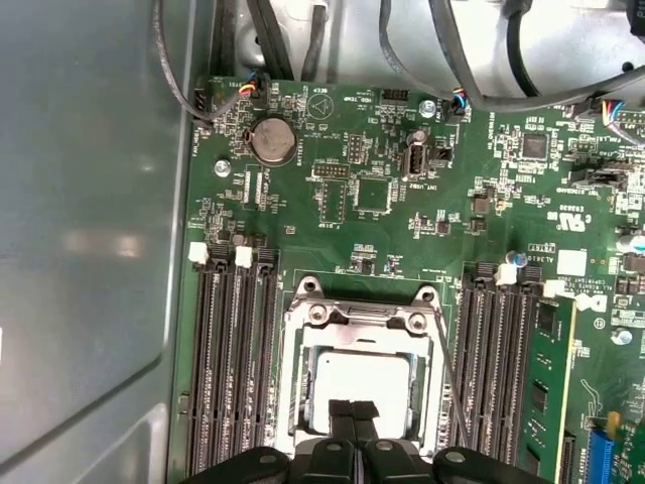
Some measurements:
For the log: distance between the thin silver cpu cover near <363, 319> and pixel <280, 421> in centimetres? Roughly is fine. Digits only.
6
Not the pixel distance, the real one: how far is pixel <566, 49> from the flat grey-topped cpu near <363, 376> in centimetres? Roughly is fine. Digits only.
19
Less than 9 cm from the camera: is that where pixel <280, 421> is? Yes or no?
No
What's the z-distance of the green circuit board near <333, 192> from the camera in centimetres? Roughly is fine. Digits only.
19
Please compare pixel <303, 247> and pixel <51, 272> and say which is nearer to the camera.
pixel <51, 272>
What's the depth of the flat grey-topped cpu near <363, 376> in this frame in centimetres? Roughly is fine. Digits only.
18
